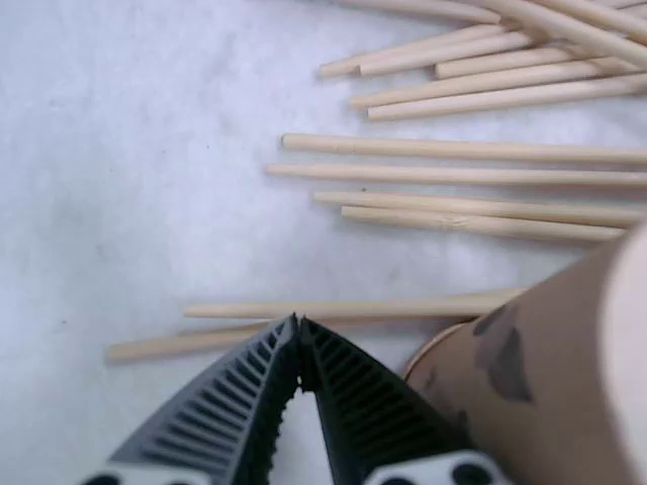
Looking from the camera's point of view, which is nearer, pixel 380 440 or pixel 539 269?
pixel 380 440

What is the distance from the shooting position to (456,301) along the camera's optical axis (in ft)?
0.45

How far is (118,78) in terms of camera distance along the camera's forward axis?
162 millimetres

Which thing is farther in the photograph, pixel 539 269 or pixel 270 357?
pixel 539 269

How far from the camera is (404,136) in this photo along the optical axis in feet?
0.48

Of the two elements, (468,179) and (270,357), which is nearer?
(270,357)

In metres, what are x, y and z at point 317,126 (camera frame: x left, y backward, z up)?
(-0.002, -0.151, 0.036)

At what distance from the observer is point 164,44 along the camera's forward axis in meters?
0.16

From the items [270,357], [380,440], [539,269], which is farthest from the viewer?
[539,269]

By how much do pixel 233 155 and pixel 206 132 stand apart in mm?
12

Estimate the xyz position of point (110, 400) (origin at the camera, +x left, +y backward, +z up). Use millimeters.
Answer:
(64, -145, -52)

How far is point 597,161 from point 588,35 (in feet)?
0.13

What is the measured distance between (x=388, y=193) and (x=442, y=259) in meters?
0.03

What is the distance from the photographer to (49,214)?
6.20 inches

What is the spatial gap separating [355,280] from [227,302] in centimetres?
4.1

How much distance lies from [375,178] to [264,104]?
0.149ft

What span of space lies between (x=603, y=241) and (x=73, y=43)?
0.19 metres

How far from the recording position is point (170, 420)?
91 mm

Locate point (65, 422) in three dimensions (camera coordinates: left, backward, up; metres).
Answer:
(0.078, -0.146, -0.059)

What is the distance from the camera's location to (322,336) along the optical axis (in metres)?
0.12

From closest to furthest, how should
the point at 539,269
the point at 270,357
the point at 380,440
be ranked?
the point at 380,440 < the point at 270,357 < the point at 539,269

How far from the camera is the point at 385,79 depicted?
5.93 inches

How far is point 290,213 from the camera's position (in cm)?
14.8
